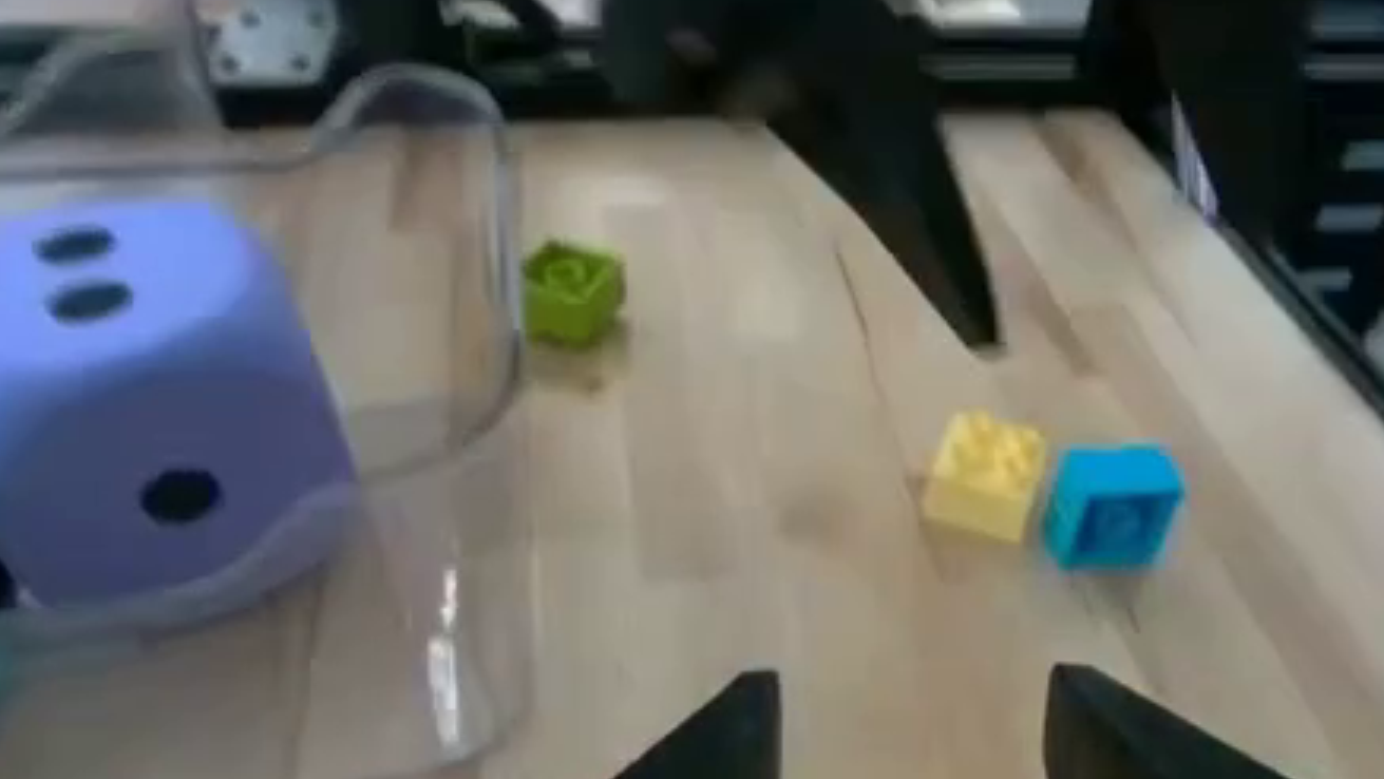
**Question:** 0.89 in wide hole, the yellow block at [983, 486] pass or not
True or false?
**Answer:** false

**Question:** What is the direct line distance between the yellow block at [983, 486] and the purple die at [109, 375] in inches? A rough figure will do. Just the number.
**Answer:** 9

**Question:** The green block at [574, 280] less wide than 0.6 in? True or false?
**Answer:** false

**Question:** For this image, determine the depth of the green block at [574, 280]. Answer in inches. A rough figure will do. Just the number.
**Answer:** 14

